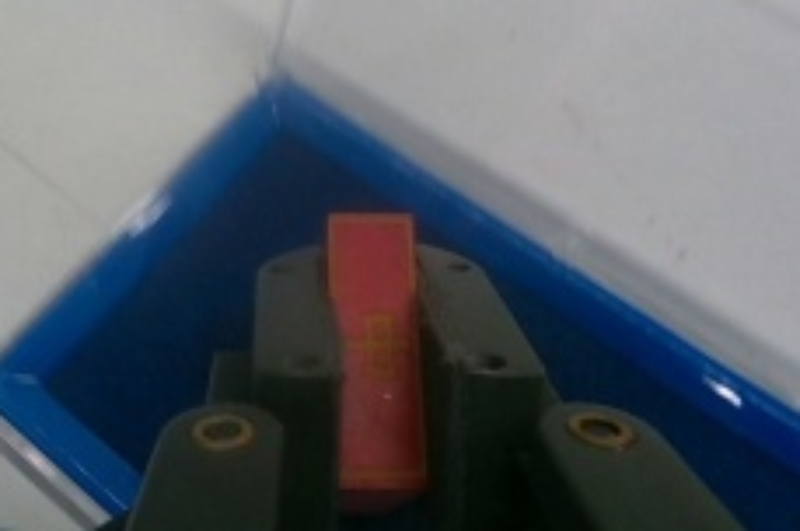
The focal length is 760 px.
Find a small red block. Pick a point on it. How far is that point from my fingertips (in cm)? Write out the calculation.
Where the fingertips would meet: at (355, 312), depth ≈ 11.2 cm
Small red block: at (379, 351), depth ≈ 9.1 cm
Forward = object depth − fingertip depth = 9.1 − 11.2 = -2.1 cm
Right of the fingertips ≈ 0.1 cm
Down from the fingertips ≈ 0.3 cm
Straight-line distance = √(forward² + right² + down²) = √((-2.1)² + 0.1² + 0.3²) = 2.1 cm
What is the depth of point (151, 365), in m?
0.131
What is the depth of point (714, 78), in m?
0.171
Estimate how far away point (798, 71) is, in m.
0.171
